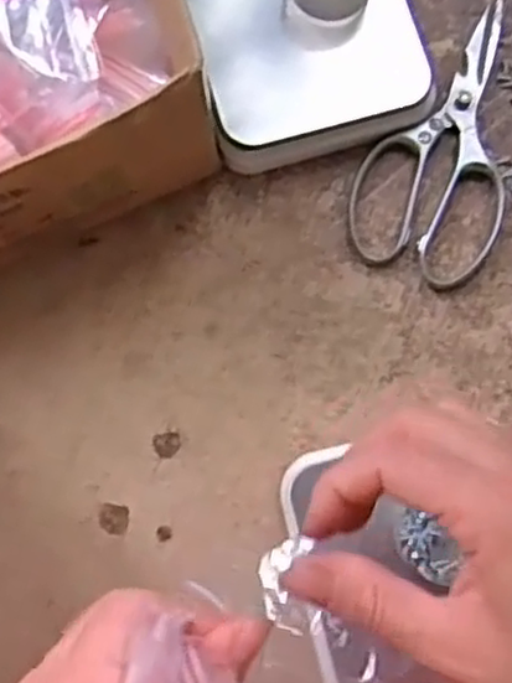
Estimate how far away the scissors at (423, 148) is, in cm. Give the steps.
Opposite edges: (490, 2), (394, 260)
True size across the view ≈ 18.1 cm
Size in the image = sqrt((490 - 394)^2 + (260 - 2)^2) = 275 px
Focal length ≈ 880 px
Depth = focal length * true size / size in the image = 880 * 18.1 / 275 = 57.9 cm
